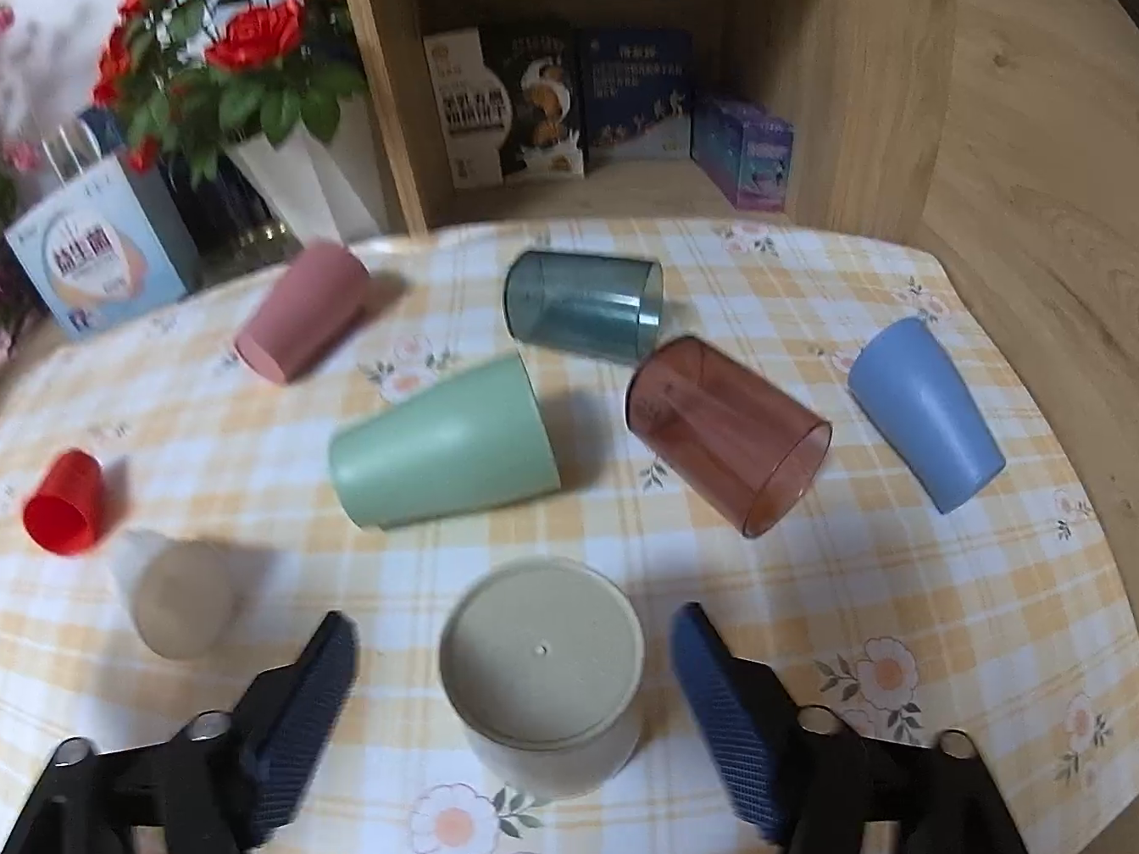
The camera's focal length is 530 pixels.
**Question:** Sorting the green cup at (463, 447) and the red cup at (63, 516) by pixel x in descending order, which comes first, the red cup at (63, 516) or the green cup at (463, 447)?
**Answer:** the green cup

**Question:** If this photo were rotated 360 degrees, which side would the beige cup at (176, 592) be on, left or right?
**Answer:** left

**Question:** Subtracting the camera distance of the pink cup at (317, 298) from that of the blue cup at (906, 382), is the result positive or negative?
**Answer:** negative

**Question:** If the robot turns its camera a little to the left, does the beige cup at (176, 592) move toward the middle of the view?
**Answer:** yes

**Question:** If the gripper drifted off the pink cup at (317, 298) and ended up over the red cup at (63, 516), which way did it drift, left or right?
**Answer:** left

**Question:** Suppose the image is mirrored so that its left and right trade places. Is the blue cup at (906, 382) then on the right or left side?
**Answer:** left

